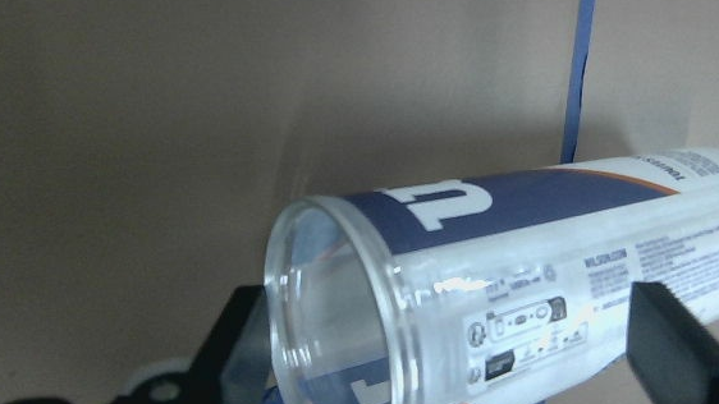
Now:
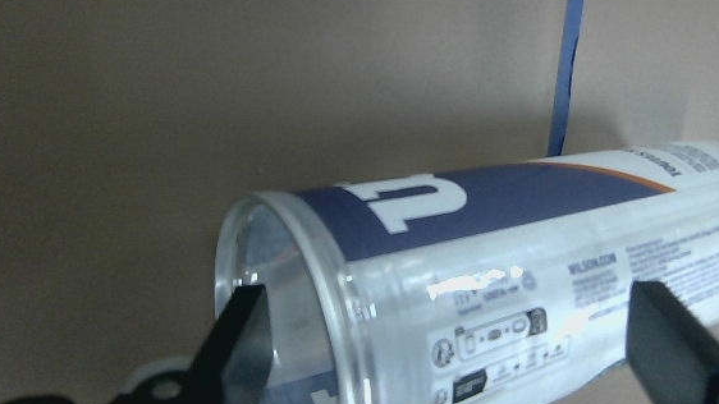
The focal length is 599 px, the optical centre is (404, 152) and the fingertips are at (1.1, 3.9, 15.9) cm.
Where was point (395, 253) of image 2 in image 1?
[433, 248]
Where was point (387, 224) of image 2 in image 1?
[424, 223]
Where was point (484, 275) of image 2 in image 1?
[510, 267]
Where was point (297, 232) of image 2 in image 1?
[349, 230]
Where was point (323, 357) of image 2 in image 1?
[362, 347]
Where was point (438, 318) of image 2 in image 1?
[471, 304]
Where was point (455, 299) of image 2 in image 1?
[485, 288]
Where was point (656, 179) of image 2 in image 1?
[662, 183]
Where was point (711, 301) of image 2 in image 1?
[716, 294]
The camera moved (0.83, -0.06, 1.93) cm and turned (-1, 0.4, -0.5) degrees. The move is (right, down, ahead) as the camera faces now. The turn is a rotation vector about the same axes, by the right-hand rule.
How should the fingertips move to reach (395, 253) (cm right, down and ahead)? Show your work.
Same point in image 1: (433, 248)
Lens distortion: small
With the camera's turn undone = (433, 248) rotated by (1, -0.4, 0.5) degrees = (428, 238)
Shift in x = 428 - 395 = 33 px
Pixels from centre = 428 - 404 = 24 px
Depth = (focal length * move right - pixels from centre * move ahead) / shift = (599 * 0.83 - 24 * 1.93) / 33 = (497.17 - 46.32) / 33 = 450.85 / 33 = 13.7 cm
Right of the camera = (x - centre x) * depth / focal length = (395 - 404) * 13.7 / 599 = -0.2 cm
Down from the camera = (y - centre y) * depth / focal length = (253 - 152) * 13.7 / 599 = 2.3 cm
From the fingertips = (right, down, depth) - fingertips = (-0.2, 2.3, 13.7) - (1.1, 3.9, 15.9) = (-1.3, -1.6, -2.2) cm
Between the fingers? no
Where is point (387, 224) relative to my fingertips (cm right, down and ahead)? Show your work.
Same point in image 1: (424, 223)
Lens distortion: small
With the camera's turn undone = (424, 223) rotated by (1, -0.4, 0.5) degrees = (419, 213)
Shift in x = 419 - 387 = 32 px
Pixels from centre = 419 - 404 = 15 px
Depth = (focal length * move right - pixels from centre * move ahead) / shift = (599 * 0.83 - 15 * 1.93) / 32 = (497.17 - 28.95) / 32 = 468.22 / 32 = 14.6 cm
Right of the camera = (x - centre x) * depth / focal length = (387 - 404) * 14.6 / 599 = -0.4 cm
Down from the camera = (y - centre y) * depth / focal length = (224 - 152) * 14.6 / 599 = 1.8 cm
From the fingertips = (right, down, depth) - fingertips = (-0.4, 1.8, 14.6) - (1.1, 3.9, 15.9) = (-1.5, -2.1, -1.3) cm
Between the fingers? no
